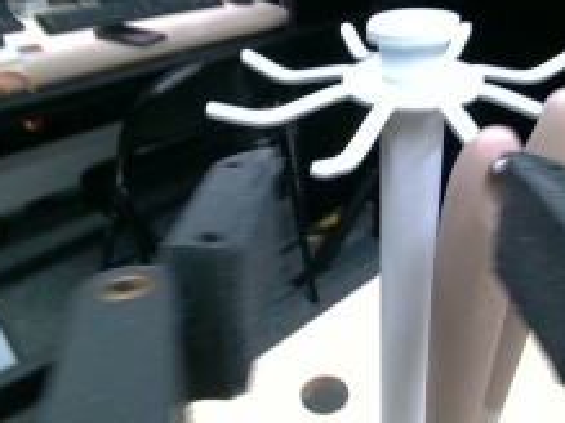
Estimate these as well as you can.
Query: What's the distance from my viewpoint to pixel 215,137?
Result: Around 152.7 centimeters.
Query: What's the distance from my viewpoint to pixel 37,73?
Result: Around 110.5 centimeters.
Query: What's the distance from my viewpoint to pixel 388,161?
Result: Around 17.0 centimeters.
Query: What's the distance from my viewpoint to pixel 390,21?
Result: Around 15.4 centimeters.
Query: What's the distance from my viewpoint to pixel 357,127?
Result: Around 163.3 centimeters.
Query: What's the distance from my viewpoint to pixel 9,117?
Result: Around 97.6 centimeters.
